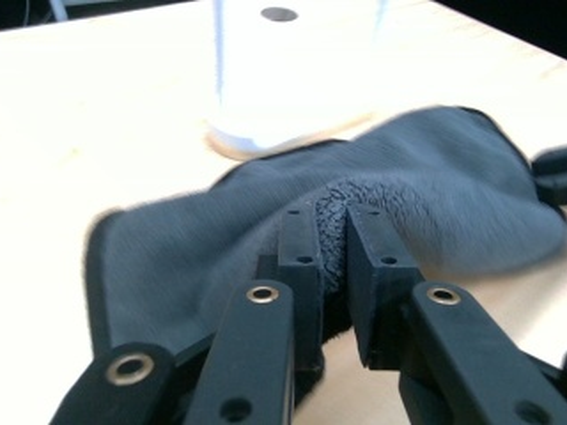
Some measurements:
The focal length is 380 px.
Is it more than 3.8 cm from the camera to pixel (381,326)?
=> Yes.
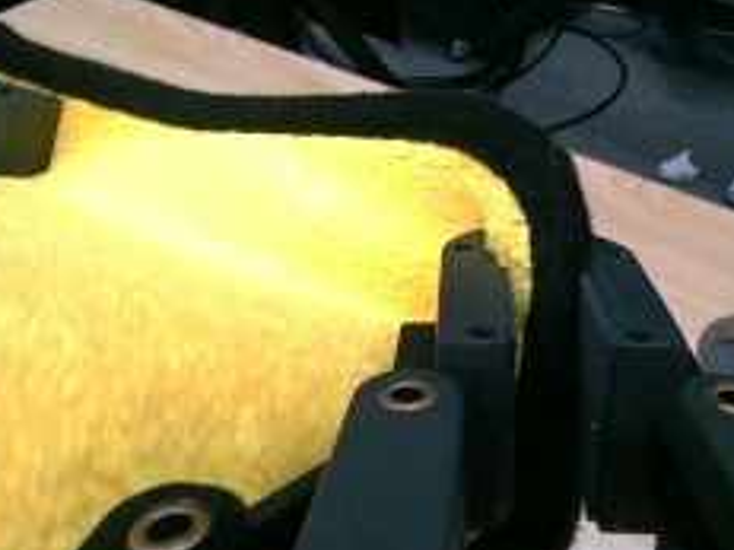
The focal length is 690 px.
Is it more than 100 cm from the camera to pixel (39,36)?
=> No.
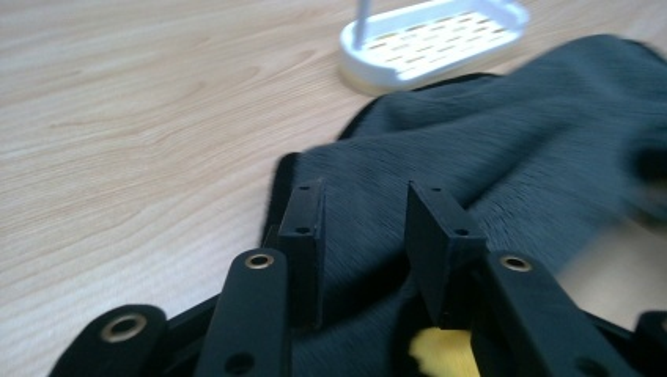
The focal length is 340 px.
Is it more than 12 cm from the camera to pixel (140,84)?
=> Yes.
